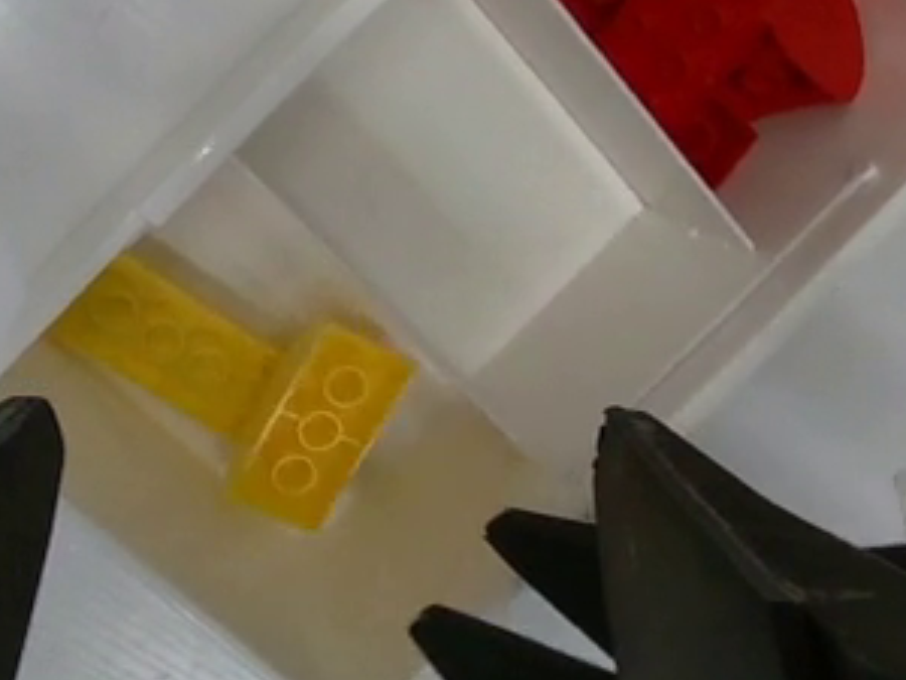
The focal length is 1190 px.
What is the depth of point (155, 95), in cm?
34.9
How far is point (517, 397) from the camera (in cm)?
37.0
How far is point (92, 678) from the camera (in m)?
0.39
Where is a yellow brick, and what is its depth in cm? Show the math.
Position in the image: (330, 400)
Edges: (262, 510), (365, 339)
Size in the image = √((365 − 262)² + (510 − 339)²) = 200 px
Real size ≈ 6.1 cm
Depth = focal length × real size / size in the image = 1190 × 6.1 / 200 = 36.3 cm
